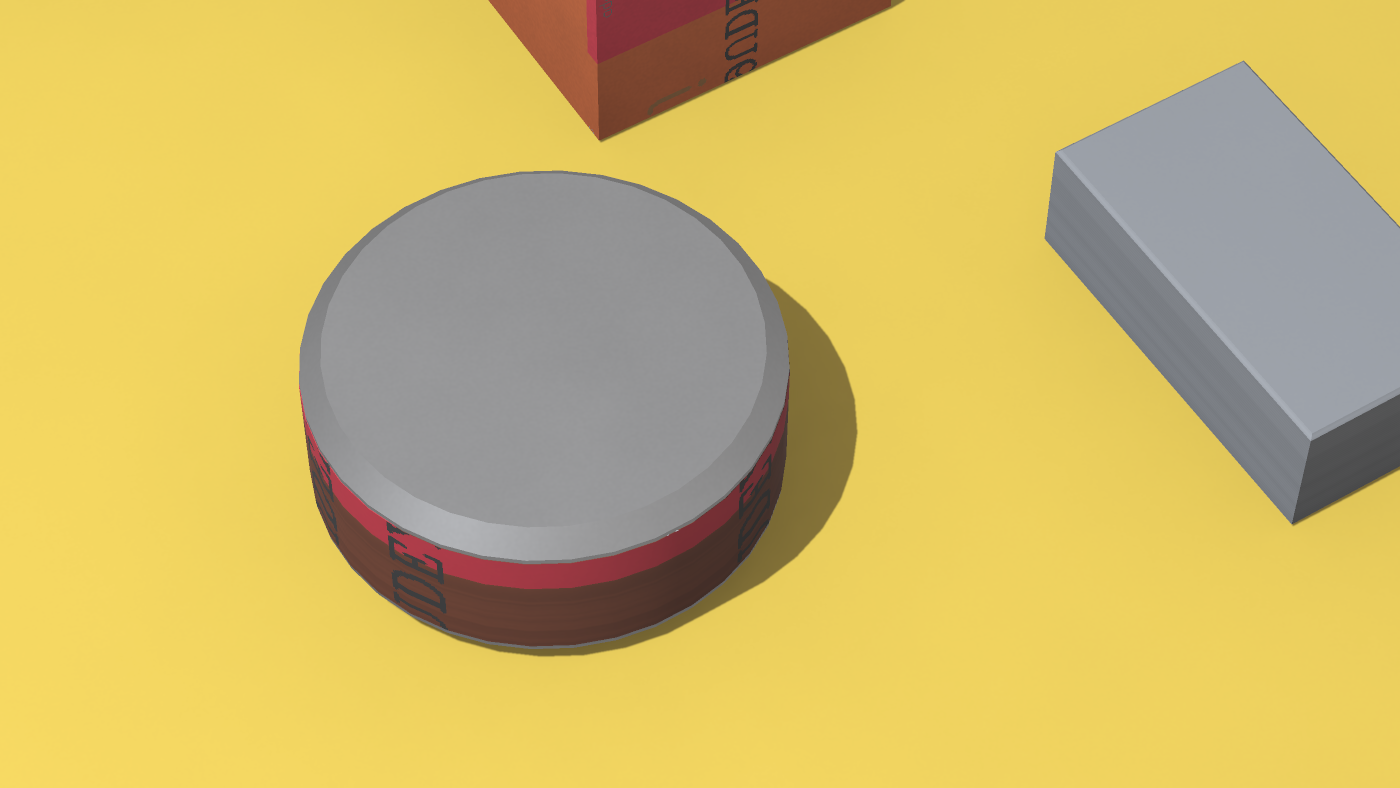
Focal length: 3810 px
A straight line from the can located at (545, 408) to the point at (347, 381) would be 34 mm long.
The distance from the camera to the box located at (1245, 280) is 677 mm.
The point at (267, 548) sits 673 mm from the camera.
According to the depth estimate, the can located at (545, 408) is 649 mm from the camera.
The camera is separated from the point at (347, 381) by 652 mm.
